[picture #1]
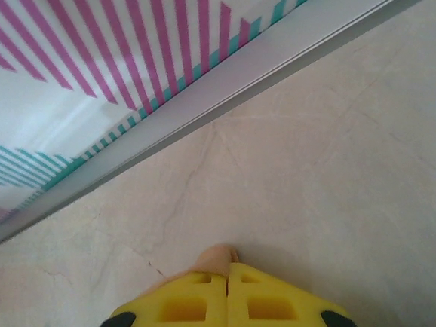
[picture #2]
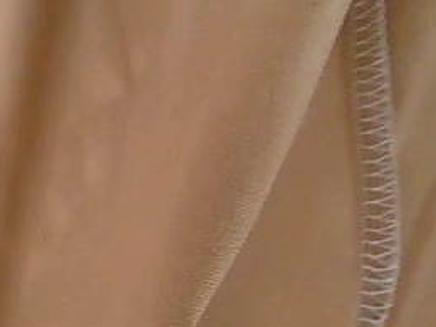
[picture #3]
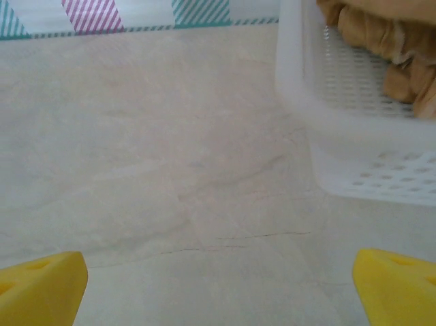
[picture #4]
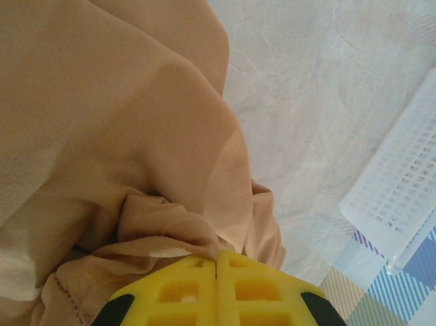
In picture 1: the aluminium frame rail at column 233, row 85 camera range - 0.126 m.
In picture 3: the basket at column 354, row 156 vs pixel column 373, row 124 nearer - Pixel column 373, row 124.
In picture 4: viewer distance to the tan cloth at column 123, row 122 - 0.107 m.
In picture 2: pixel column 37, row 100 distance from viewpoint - 0.186 m.
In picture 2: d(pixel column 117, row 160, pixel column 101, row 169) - 0.007 m.
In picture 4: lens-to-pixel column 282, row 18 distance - 0.178 m.
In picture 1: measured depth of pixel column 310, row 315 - 0.061 m.
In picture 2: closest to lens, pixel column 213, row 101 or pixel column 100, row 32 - Pixel column 213, row 101.
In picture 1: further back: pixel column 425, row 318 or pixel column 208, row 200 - Pixel column 208, row 200.
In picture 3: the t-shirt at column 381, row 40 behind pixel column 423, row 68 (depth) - 0.036 m.
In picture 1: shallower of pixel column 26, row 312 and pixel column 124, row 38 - Pixel column 124, row 38.
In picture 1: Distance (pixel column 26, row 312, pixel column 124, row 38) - 0.239 m.
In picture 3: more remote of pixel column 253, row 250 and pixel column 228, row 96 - Pixel column 228, row 96.
